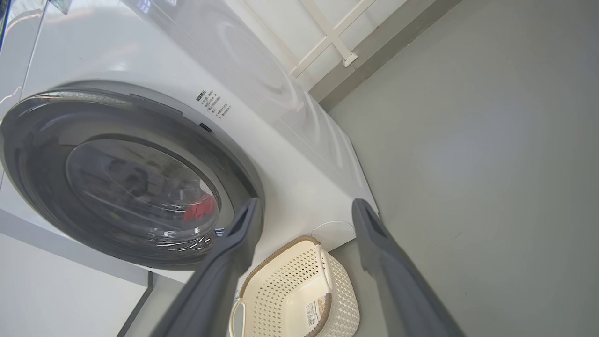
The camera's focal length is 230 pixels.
Query: Of the two, the spot at pixel (x=66, y=306) and the spot at pixel (x=233, y=158), which one is farther back?
Result: the spot at pixel (x=66, y=306)
Query: Which one's further back, the spot at pixel (x=61, y=247) or the spot at pixel (x=211, y=124)?
Result: the spot at pixel (x=61, y=247)
Query: What's the depth of the spot at pixel (x=92, y=316) in this frame in m?
Result: around 1.321 m
